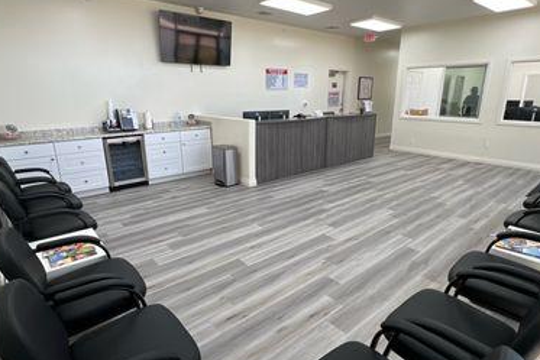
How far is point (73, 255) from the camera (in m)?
1.95
